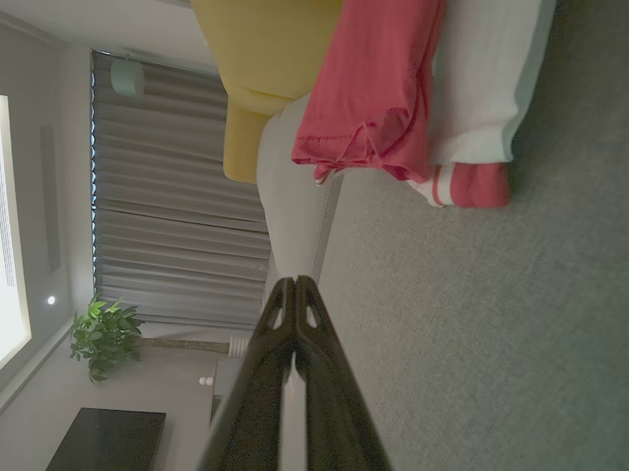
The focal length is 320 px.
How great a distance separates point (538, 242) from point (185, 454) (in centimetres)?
304.4

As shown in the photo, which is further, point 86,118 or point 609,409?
point 86,118

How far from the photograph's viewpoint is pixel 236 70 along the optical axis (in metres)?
1.13

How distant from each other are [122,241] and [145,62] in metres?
1.90

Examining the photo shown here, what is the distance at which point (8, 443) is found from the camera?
2125mm

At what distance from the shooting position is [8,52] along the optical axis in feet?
7.55

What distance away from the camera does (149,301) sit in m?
3.83

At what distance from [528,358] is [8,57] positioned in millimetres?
3559

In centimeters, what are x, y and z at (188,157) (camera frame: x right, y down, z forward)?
(-136.3, -83.8, 346.8)

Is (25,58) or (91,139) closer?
(25,58)

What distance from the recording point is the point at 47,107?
2861 mm

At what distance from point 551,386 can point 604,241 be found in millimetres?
54

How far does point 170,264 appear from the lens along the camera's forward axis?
12.323ft

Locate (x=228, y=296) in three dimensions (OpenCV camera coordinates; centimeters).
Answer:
(-110.1, 78.3, 401.2)

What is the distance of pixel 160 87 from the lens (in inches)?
127.38

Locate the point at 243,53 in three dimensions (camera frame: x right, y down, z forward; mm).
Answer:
(-186, -471, 859)

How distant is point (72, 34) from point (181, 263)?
92.73 inches

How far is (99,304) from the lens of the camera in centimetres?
314.0

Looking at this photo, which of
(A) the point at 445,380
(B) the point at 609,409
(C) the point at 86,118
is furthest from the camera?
(C) the point at 86,118

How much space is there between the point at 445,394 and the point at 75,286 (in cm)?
451.4

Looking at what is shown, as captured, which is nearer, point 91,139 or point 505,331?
point 505,331

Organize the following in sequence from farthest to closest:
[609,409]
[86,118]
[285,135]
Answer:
[86,118] → [285,135] → [609,409]

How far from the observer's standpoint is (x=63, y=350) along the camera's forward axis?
315.2 centimetres
